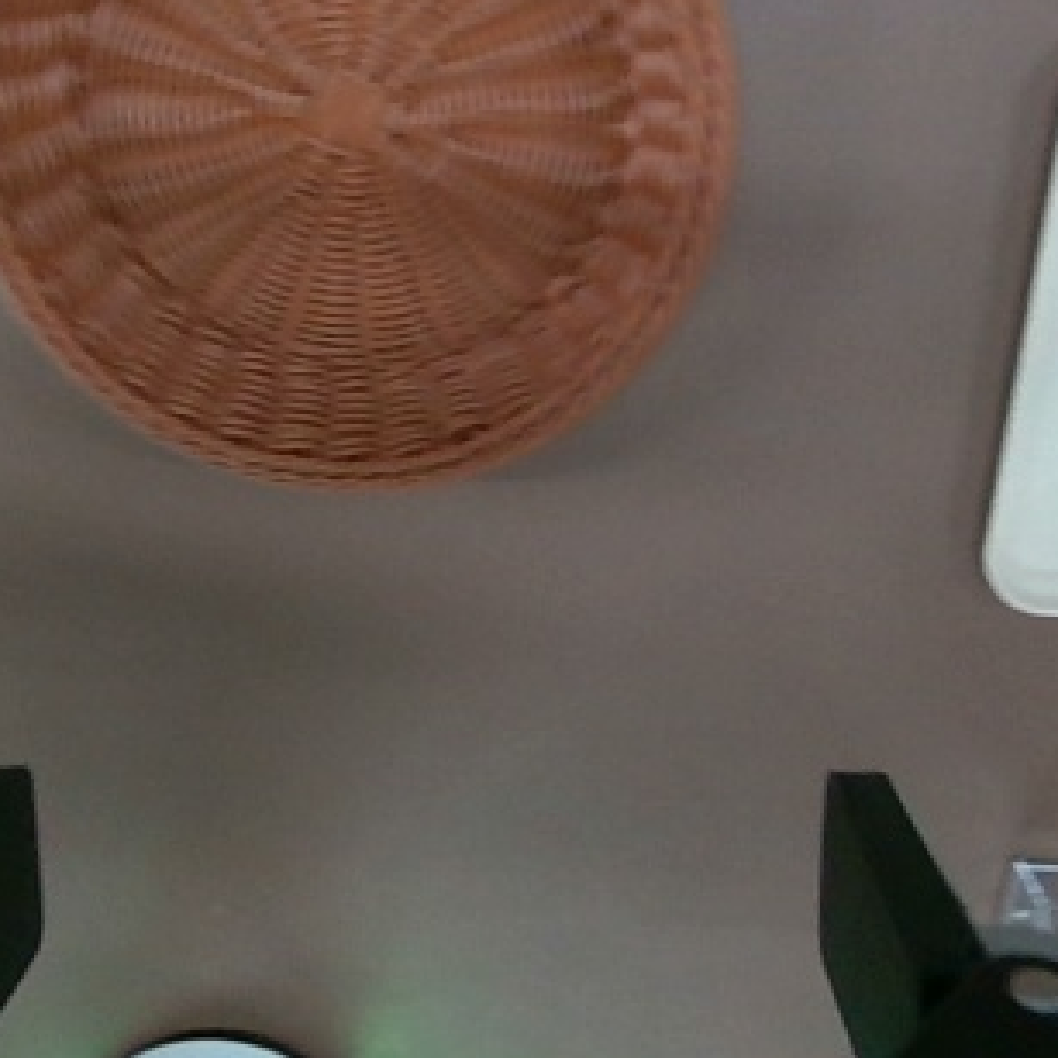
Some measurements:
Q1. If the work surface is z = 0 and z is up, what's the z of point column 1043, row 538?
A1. 0.0 centimetres.

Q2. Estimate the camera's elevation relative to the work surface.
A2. 55.3 centimetres.

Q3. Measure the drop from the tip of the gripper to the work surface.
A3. 41.5 centimetres.

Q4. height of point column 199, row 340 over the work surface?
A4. 2.3 centimetres.

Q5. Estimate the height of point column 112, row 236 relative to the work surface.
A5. 1.8 centimetres.

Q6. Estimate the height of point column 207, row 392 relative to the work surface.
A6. 3.9 centimetres.

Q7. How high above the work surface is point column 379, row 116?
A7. 1.5 centimetres.

